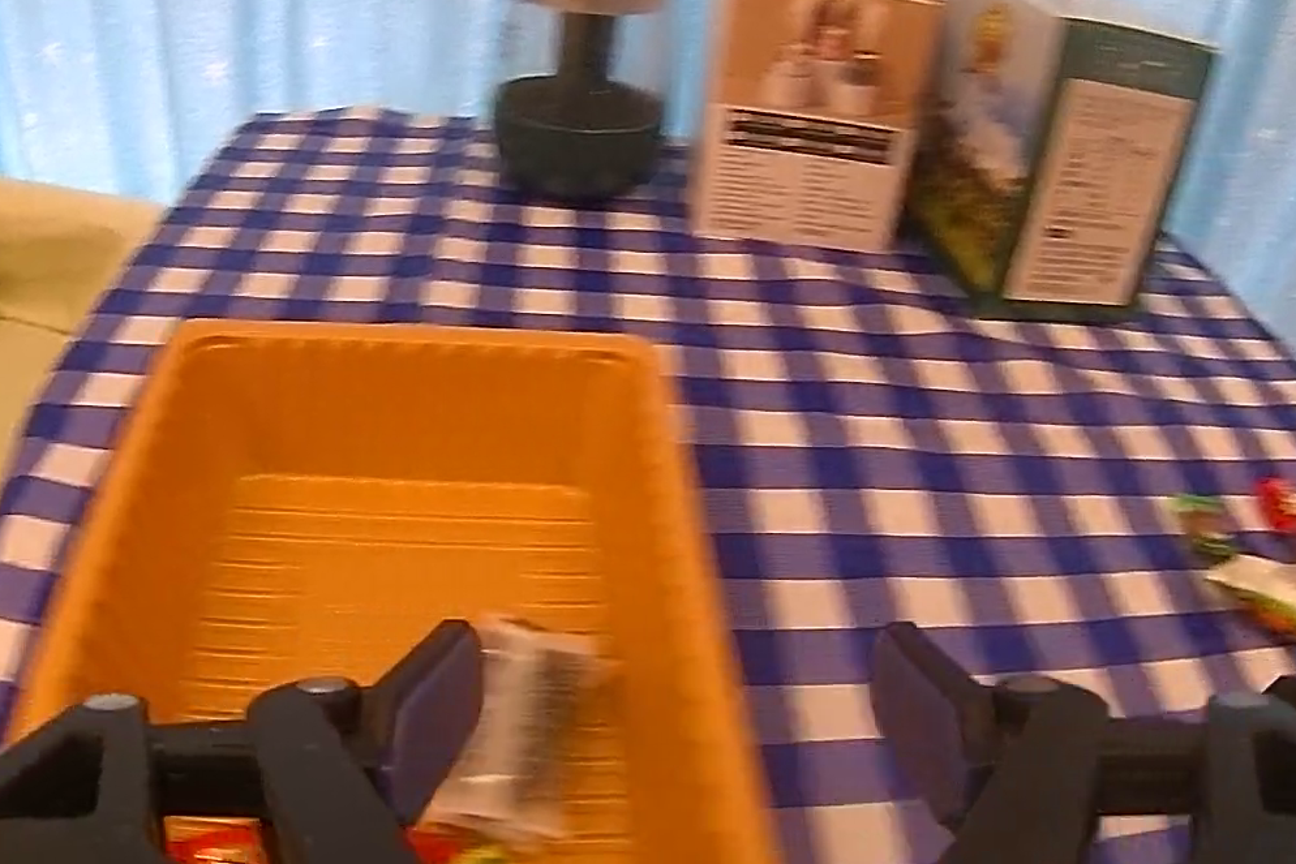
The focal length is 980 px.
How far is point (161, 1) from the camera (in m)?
0.899
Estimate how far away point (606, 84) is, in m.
0.643
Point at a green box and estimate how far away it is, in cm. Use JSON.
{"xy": [1075, 154], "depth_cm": 53.9}
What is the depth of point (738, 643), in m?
0.377
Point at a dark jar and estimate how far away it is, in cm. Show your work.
Location: (586, 102)
Edges: (501, 69), (668, 81)
Size in pixels = sqrt((668 - 501)**2 + (81 - 69)**2) = 167 px
Physical size ~ 11.6 cm
Depth = focal length * physical size / size in pixels = 980 * 11.6 / 167 = 68.1 cm
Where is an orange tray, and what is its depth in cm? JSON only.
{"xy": [410, 349], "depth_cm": 39.4}
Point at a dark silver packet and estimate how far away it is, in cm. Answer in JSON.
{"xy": [520, 727], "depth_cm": 30.5}
